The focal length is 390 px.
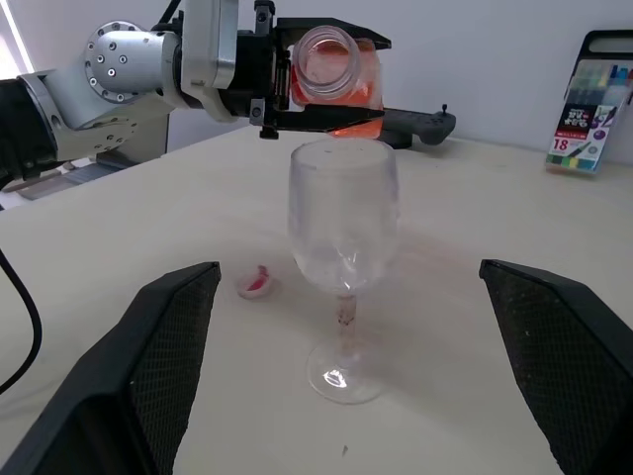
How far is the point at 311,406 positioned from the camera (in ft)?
0.893

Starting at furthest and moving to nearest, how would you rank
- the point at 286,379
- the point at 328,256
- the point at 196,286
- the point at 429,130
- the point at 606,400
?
the point at 429,130 → the point at 286,379 → the point at 328,256 → the point at 196,286 → the point at 606,400

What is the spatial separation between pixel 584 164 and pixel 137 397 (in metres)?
0.661

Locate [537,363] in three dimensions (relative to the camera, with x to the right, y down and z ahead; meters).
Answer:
(0.046, 0.026, 0.079)

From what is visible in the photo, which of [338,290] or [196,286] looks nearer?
[196,286]

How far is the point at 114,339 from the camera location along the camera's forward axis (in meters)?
0.064

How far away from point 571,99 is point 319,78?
501 millimetres

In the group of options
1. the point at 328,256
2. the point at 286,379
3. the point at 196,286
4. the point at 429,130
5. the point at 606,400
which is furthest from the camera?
the point at 429,130

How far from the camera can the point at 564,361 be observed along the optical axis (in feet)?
0.231

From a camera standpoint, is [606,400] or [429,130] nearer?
[606,400]

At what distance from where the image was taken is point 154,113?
0.302 m

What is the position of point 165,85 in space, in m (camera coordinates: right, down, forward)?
(-0.099, -0.104, 0.265)

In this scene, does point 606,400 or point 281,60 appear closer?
point 606,400

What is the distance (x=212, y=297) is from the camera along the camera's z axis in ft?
0.324

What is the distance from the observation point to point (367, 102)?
0.886 feet

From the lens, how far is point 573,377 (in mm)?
68

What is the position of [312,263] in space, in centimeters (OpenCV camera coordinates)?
(0.1, 1.6, 23.5)

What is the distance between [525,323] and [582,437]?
0.077 ft

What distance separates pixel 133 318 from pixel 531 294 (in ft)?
0.259

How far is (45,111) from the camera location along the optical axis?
0.269m

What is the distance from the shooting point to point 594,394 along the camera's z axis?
0.063 metres

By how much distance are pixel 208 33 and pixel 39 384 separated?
0.291 m

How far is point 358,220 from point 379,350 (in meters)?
0.139
